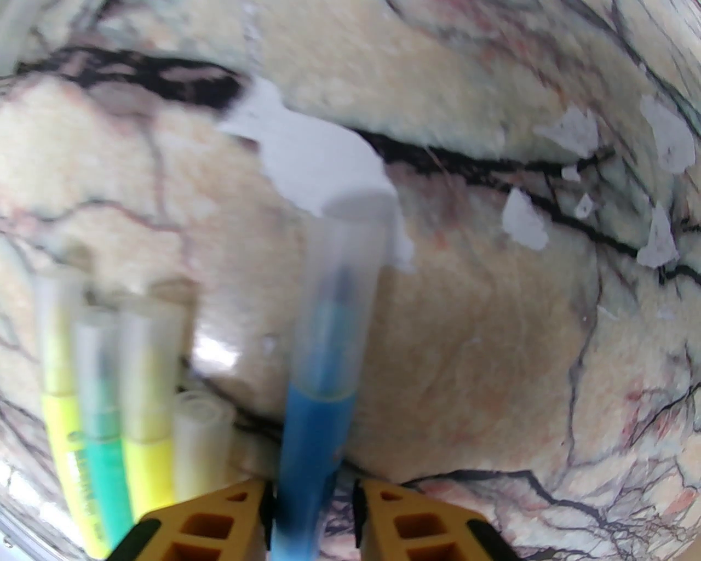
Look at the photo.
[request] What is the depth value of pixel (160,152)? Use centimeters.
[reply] 8 cm
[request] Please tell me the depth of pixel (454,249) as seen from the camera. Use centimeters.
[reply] 8 cm
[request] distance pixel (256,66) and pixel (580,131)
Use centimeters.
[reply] 8 cm
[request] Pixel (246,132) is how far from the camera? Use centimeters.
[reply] 7 cm
